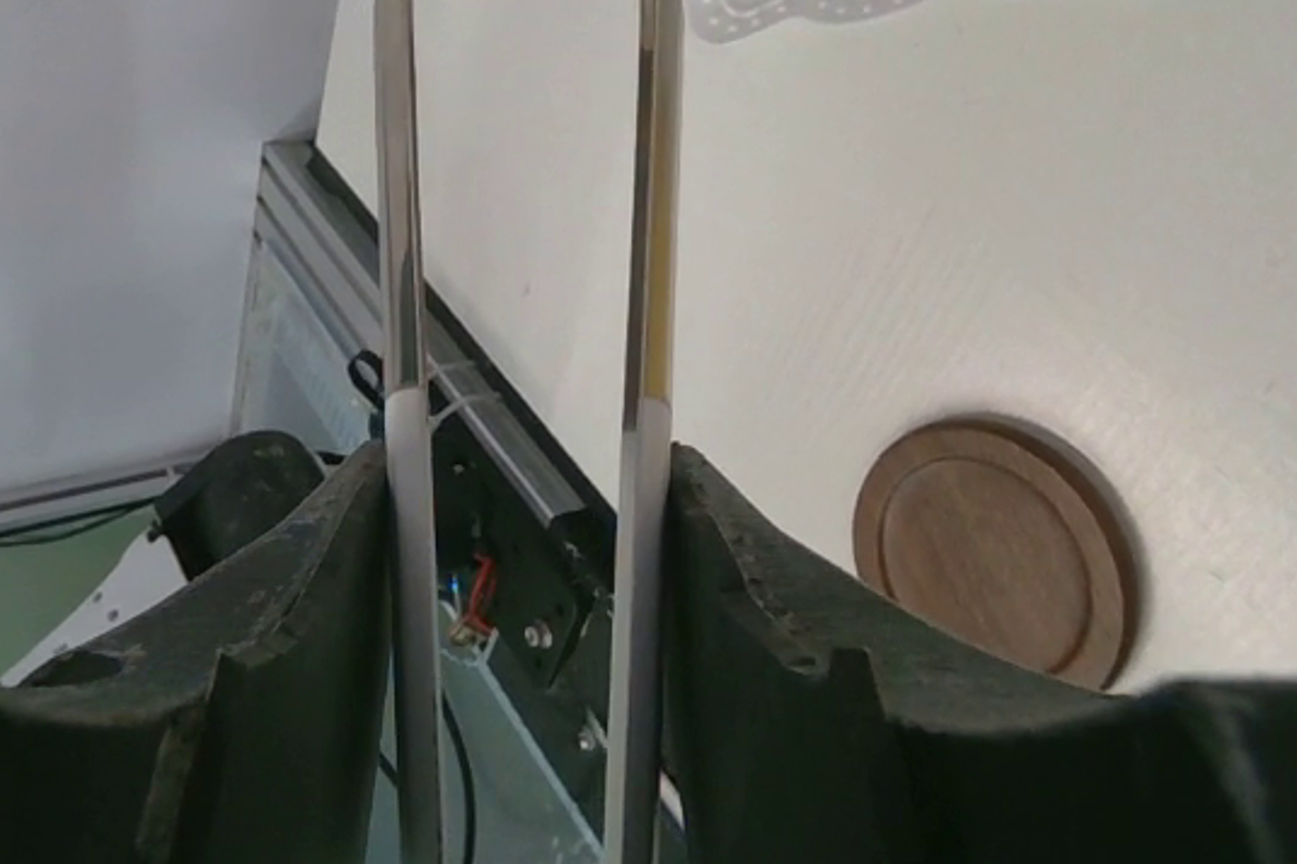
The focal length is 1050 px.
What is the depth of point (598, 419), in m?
0.456
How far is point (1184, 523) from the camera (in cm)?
26.2
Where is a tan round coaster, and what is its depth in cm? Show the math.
Position in the image: (986, 521)
Edges: (868, 479), (1133, 597)
Span in pixels = √((1133 - 868)² + (597 - 479)²) = 290 px
Actual span ≈ 8.2 cm
Depth = focal length · actual span / span in pixels = 1050 · 8.2 / 290 = 29.7 cm
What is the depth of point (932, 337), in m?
0.314
